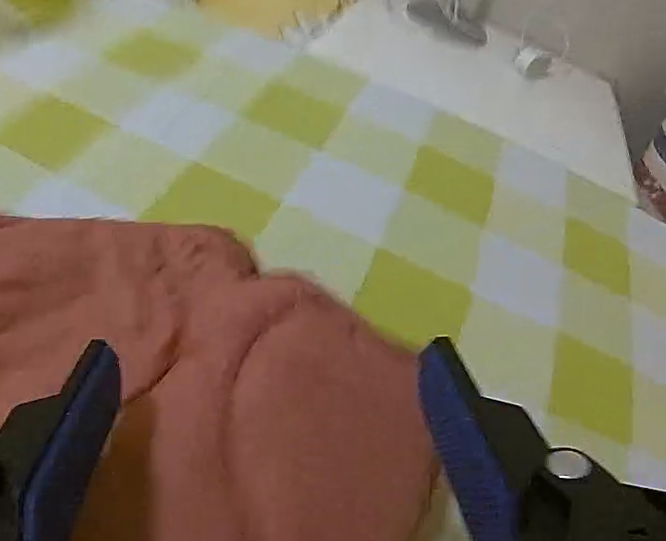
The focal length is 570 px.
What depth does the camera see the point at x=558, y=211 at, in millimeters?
about 394 millimeters
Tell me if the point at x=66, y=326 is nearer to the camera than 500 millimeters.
yes
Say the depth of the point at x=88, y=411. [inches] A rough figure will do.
about 4 inches
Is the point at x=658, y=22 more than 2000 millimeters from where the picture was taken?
no
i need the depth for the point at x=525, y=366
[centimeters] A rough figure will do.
about 29 centimeters
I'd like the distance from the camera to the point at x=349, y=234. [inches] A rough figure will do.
about 13 inches
